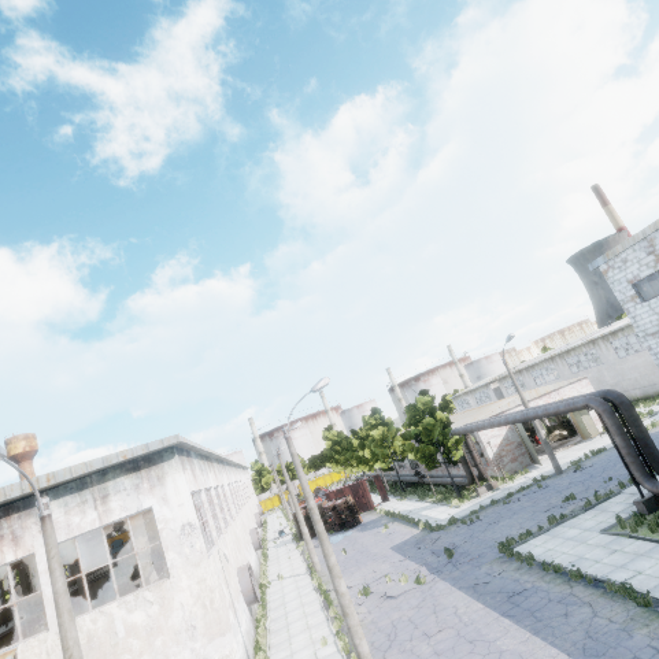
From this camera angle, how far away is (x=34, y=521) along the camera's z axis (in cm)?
1606

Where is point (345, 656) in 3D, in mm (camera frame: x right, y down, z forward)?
(638, 12621, 16907)

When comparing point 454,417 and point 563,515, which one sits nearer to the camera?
point 563,515

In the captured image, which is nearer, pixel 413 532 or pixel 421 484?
pixel 413 532

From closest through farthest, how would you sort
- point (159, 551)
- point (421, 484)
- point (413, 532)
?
point (413, 532), point (159, 551), point (421, 484)

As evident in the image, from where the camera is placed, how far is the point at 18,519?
1600 cm

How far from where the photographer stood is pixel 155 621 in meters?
15.6

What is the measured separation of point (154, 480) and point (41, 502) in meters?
6.49

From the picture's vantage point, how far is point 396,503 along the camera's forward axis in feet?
148

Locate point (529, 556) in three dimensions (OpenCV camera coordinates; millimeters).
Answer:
(8661, 9887, 18952)

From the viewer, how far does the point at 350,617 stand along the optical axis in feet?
51.6

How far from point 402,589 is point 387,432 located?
28257 millimetres

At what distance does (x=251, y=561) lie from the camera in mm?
33865

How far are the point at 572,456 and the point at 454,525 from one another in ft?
42.1

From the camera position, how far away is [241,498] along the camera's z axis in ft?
150

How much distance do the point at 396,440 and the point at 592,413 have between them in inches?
773

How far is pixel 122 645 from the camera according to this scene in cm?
1526

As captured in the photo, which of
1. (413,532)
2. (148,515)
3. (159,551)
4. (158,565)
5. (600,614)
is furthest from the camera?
(148,515)

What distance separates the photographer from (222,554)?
21022mm

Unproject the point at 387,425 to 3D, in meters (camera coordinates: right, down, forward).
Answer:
(6.50, 10.93, 49.41)

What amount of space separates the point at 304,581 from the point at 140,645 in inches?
661

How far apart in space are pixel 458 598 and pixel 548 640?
5658 mm

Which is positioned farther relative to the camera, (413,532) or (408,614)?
(413,532)
